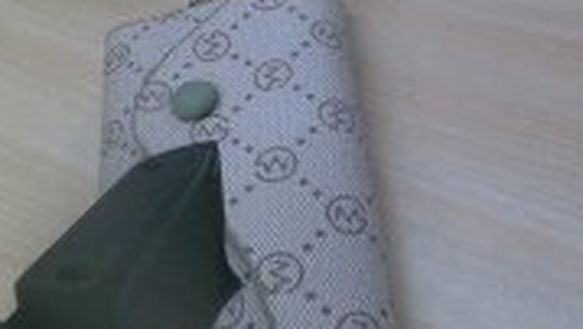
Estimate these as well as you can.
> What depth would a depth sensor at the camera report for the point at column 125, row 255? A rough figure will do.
7 centimeters
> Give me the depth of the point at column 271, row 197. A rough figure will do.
14 centimeters
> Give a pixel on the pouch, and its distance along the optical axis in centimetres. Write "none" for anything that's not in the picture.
column 271, row 154, 15 centimeters
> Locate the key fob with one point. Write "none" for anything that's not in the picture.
none
